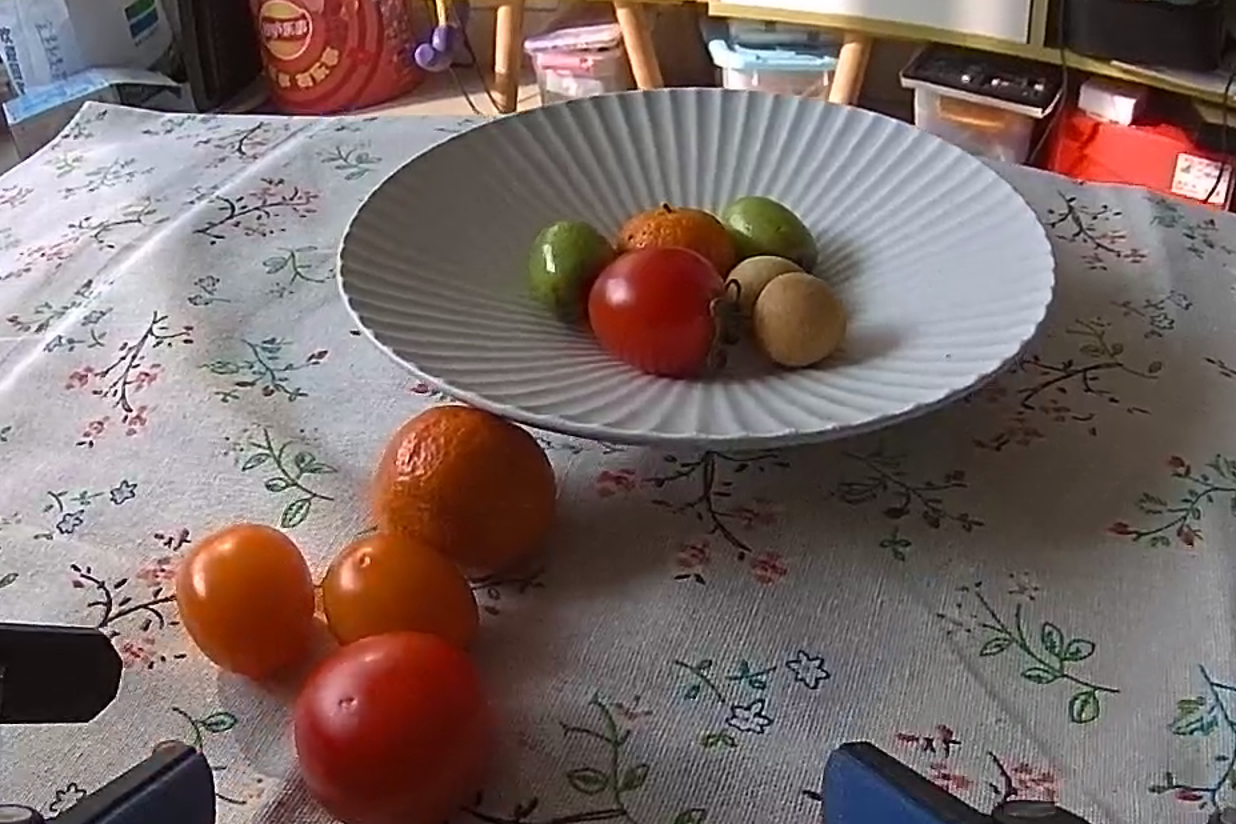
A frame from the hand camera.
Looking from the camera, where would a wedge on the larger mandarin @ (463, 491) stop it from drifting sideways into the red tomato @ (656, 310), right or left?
right
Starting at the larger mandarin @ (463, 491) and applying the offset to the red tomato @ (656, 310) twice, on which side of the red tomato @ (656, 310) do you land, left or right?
right
